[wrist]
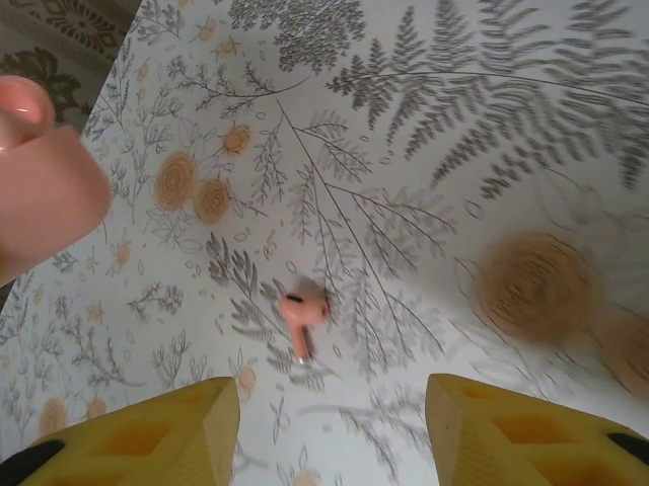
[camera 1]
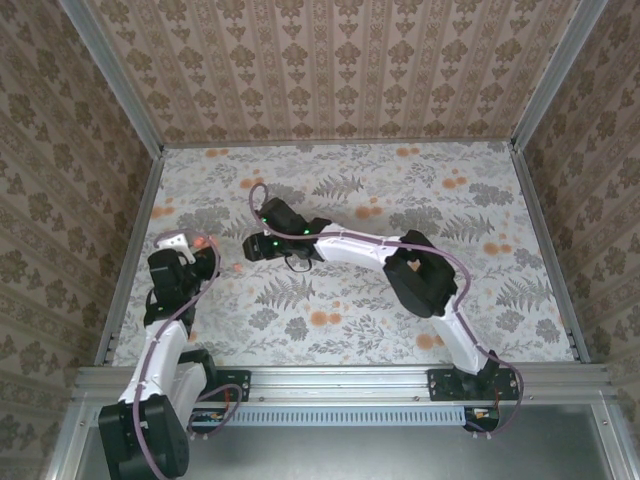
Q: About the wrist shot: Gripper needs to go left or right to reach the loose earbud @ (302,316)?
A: Left
